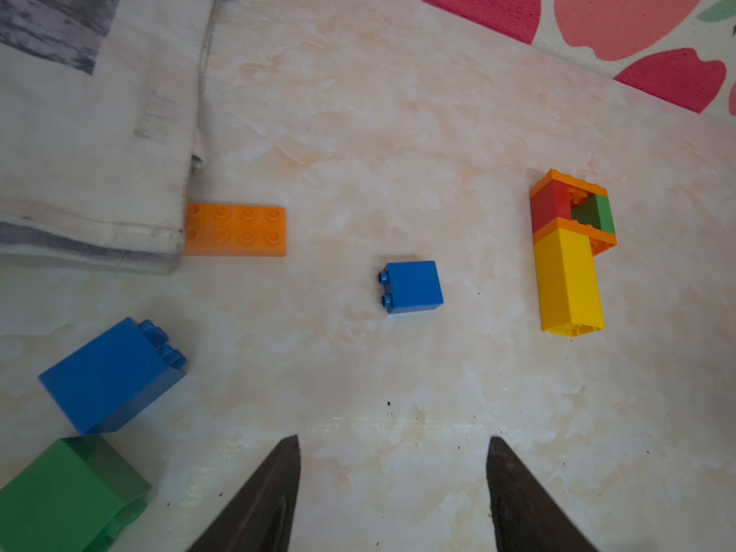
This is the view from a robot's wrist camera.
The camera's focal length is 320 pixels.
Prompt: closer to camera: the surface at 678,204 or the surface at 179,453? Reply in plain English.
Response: Closer: the surface at 179,453

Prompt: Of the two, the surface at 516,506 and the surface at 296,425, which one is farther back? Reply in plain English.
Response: The surface at 296,425 is deeper.

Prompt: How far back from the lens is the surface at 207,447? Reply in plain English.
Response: It's roughly 7.2 inches from the lens.

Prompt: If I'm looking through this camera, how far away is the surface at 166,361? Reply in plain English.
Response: Depth: 6.7 inches.

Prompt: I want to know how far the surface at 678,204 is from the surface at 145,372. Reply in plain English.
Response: Around 21.4 inches.

